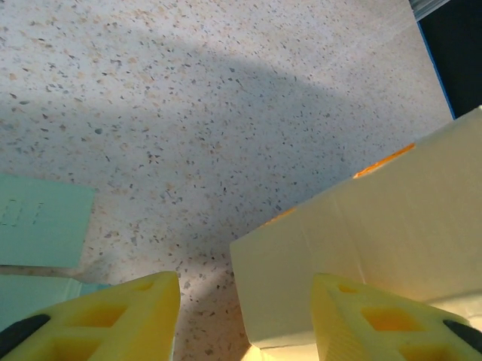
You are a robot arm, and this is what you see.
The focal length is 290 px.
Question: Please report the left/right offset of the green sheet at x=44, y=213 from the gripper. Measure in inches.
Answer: left by 3.3 inches

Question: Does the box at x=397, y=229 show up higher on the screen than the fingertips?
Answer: yes

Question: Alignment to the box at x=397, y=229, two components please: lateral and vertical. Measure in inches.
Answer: right by 2.1 inches; up by 0.4 inches

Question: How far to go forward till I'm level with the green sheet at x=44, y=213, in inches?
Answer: 1.3 inches

